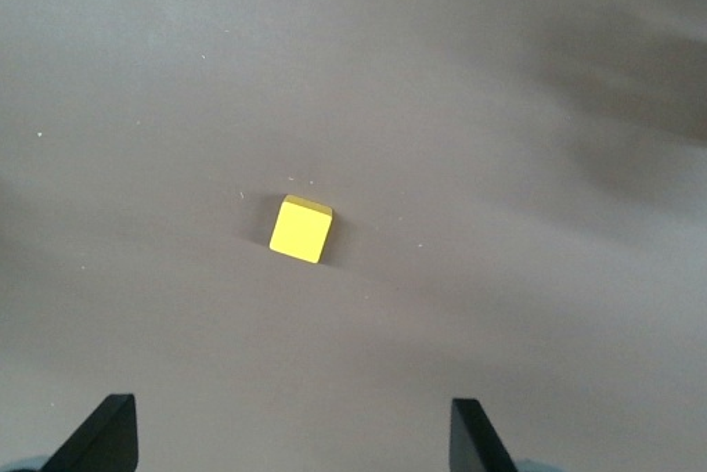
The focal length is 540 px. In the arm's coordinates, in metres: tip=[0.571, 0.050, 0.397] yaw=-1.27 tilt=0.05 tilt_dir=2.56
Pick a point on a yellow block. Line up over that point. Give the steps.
Yellow block: pixel (305, 220)
Spot straight below the gripper: (335, 216)
Offset right in the picture ≈ -0.028 m
Offset up in the picture ≈ 0.004 m
Picture right, in the arm's axes = (cos(yaw), sin(yaw)) = (cos(-1.27), sin(-1.27)) = (0.296, -0.955)
Picture up, in the arm's axes = (-sin(yaw), cos(yaw)) = (0.955, 0.296)
Move = offset right · picture right + offset up · picture up = -0.028 · (0.296, -0.955) + 0.004 · (0.955, 0.296) = (-0.004, 0.028) m
Goal = tip + move = (0.571, 0.050) + (-0.004, 0.028) = (0.567, 0.078) m
Distance to move = √((-0.004)² + 0.028²) = 0.028 m
Lined up before moving (within 0.02 m)? 0.028 ≥ 0.02, so no
